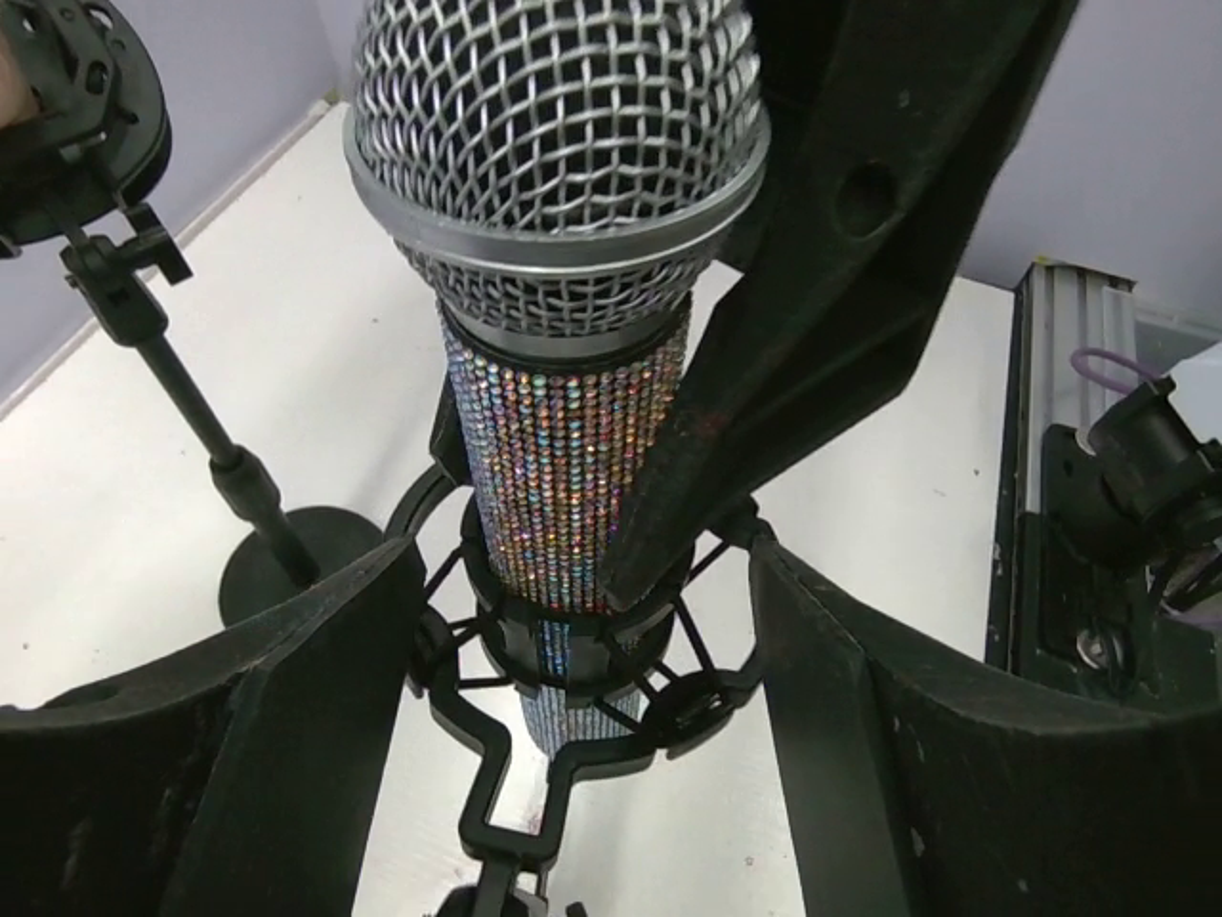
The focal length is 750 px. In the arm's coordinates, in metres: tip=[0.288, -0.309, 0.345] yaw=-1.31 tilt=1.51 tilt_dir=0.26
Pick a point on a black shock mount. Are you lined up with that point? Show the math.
Black shock mount: at (573, 671)
Where the gripper would land if lowered vertically: (584, 561)
Gap right in the image ≈ -0.002 m
Gap up in the image ≈ -0.011 m
Image right, in the arm's axes = (cos(yaw), sin(yaw)) = (cos(-1.31), sin(-1.31)) = (0.258, -0.966)
Image up, in the arm's axes = (-sin(yaw), cos(yaw)) = (0.966, 0.258)
Move = gap right * image right + gap up * image up = -0.002 * (0.258, -0.966) + (-0.011) * (0.966, 0.258) = (-0.011, -0.001) m
New position = tip + move = (0.288, -0.309) + (-0.011, -0.001) = (0.277, -0.310) m
Length of the move = sqrt((-0.011)^2 + (-0.001)^2) = 0.011 m
Lined up (within 0.02 m)? 0.011 < 0.02, so yes
